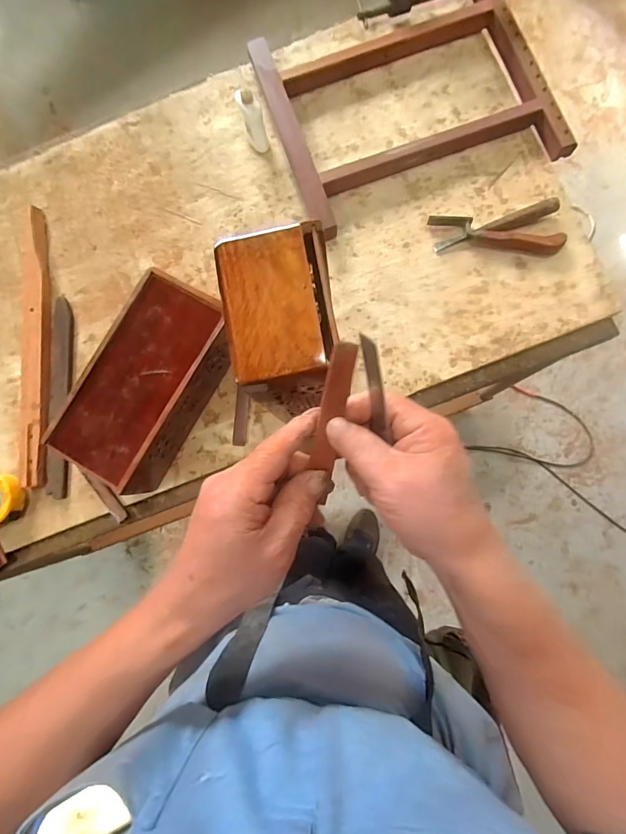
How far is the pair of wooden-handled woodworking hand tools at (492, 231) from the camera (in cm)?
59.3
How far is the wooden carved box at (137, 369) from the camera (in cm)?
55.4
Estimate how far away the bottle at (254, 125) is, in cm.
60.3
